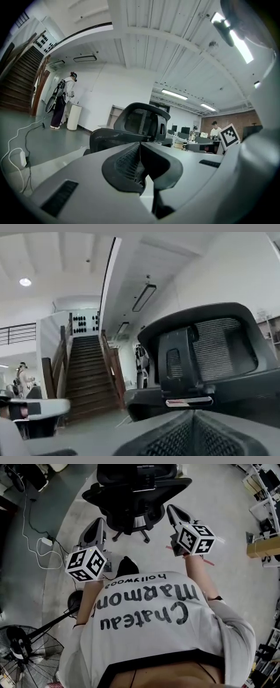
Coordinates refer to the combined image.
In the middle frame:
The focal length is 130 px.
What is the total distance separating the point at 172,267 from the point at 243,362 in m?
2.843

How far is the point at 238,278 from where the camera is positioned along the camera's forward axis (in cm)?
134.3

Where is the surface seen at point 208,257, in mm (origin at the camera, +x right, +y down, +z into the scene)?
(1028, -1487, 1789)

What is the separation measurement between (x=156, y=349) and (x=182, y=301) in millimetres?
2520

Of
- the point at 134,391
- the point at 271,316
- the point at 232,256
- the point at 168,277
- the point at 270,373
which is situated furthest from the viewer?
the point at 168,277

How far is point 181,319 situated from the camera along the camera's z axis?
245 millimetres

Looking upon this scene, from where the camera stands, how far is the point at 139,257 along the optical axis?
7.336ft

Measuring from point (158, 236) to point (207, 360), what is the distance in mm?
1940

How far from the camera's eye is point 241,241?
119.1 centimetres

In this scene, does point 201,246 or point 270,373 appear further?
point 201,246

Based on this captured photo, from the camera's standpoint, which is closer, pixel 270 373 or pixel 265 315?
pixel 270 373

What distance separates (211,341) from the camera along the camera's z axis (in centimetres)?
22.9

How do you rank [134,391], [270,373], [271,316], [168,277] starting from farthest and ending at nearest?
[168,277], [271,316], [134,391], [270,373]

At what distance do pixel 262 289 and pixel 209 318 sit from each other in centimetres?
163.7

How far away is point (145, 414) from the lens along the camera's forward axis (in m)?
0.378

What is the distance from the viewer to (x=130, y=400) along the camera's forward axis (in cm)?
36.1

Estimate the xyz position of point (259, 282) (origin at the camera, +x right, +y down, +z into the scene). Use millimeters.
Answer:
(1364, -794, 1069)

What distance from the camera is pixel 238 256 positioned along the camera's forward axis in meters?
1.282

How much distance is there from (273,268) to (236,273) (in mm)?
527

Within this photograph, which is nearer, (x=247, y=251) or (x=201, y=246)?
(x=247, y=251)

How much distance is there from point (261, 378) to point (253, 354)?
7.6cm

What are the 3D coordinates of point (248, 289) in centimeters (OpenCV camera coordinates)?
(132.0, -73.8, 122.3)

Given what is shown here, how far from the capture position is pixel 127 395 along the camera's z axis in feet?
1.244
